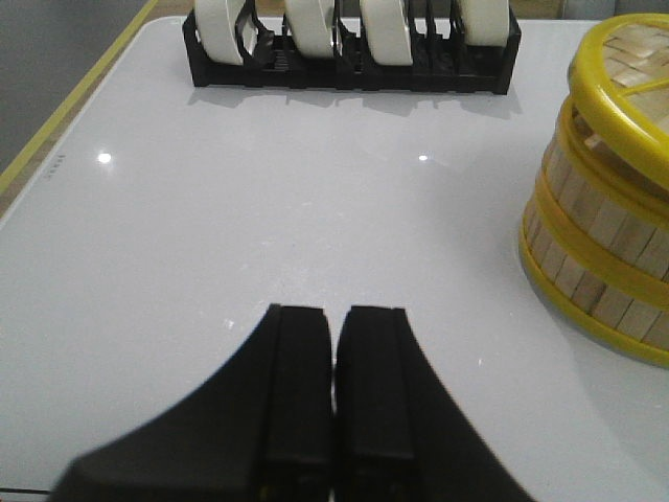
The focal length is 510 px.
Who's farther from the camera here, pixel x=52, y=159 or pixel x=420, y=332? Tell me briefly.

Pixel x=52, y=159 is farther.

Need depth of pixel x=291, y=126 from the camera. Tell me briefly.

Close to 603mm.

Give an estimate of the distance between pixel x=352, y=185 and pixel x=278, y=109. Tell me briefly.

I'd say 170mm.

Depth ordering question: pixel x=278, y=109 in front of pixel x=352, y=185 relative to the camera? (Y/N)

N.

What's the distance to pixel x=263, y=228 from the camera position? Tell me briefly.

Its depth is about 480mm.

